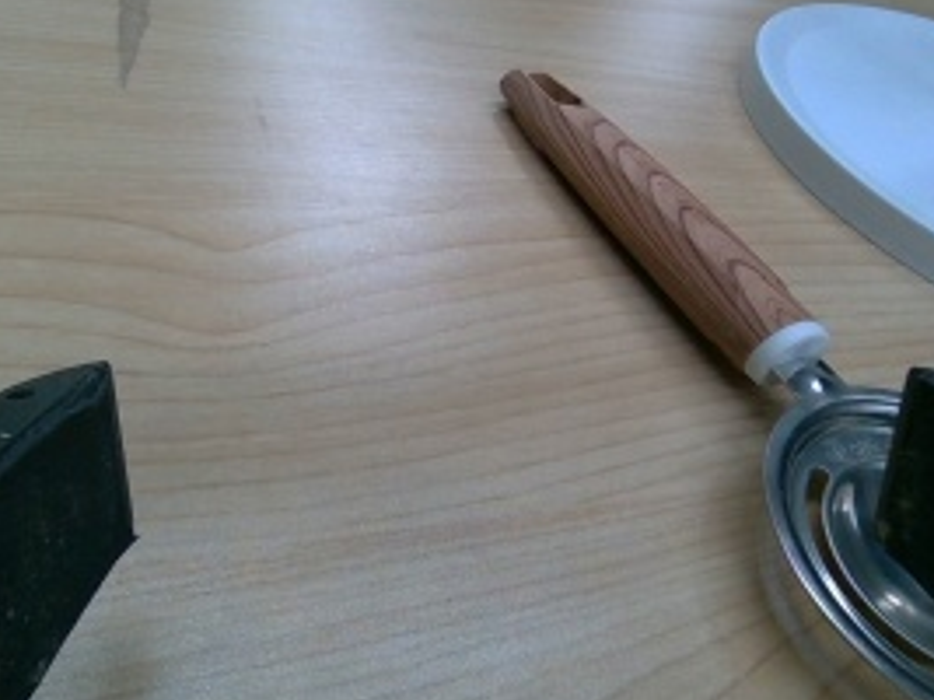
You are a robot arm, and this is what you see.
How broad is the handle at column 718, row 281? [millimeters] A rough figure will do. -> 19 mm
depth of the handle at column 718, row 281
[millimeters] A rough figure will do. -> 169 mm
